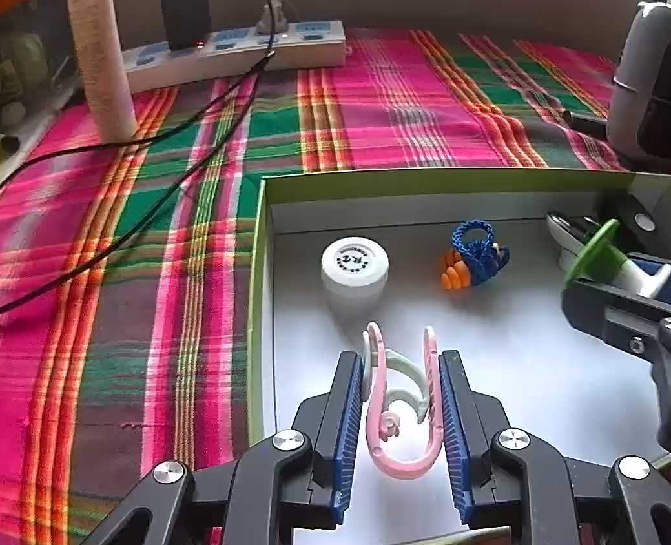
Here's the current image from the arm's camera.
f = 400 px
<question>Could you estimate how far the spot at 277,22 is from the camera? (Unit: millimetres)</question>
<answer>Estimated at 327 millimetres.</answer>
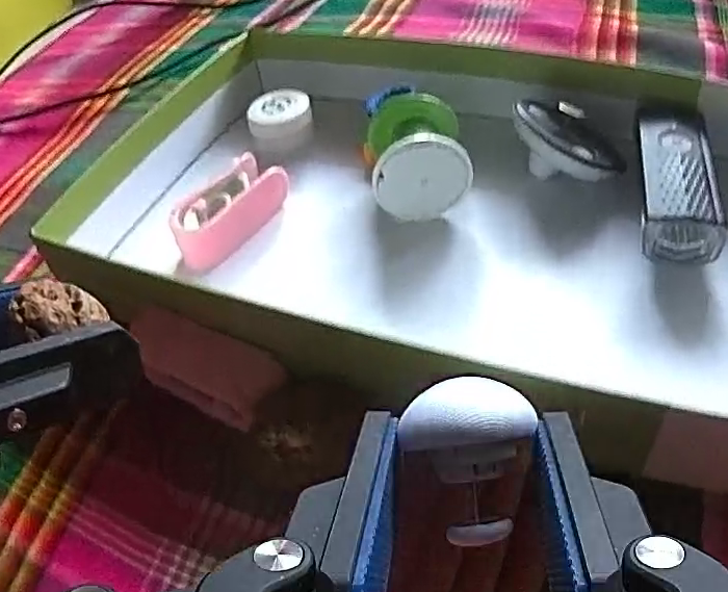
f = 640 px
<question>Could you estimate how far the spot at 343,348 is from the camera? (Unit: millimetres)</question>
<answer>Estimated at 156 millimetres.</answer>
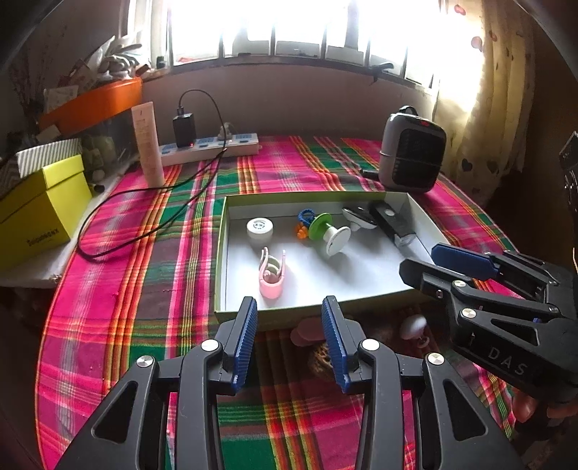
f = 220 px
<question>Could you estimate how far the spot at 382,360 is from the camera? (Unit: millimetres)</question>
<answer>Estimated at 66 millimetres.</answer>
